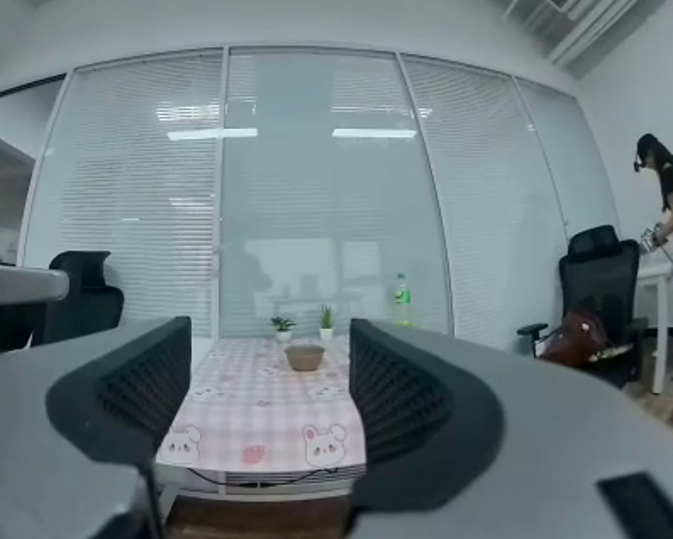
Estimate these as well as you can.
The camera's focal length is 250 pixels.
the spot at (292, 158) minus the bowl at (307, 356) depth = 39.5cm.
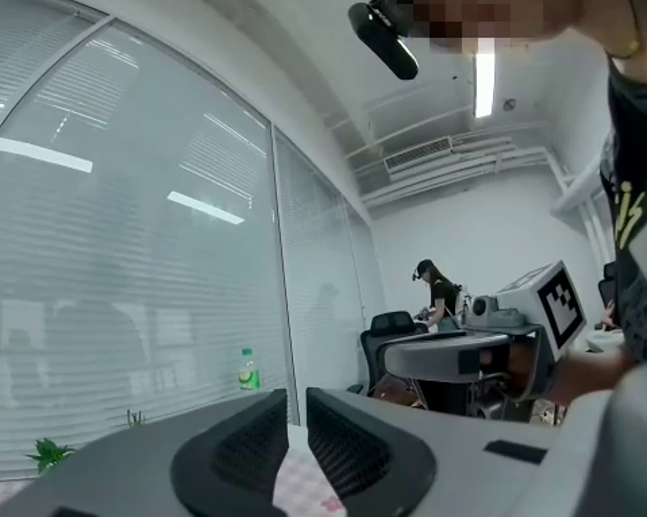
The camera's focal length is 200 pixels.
the spot at (424, 304) minus the spot at (273, 300) depth = 186.5cm.
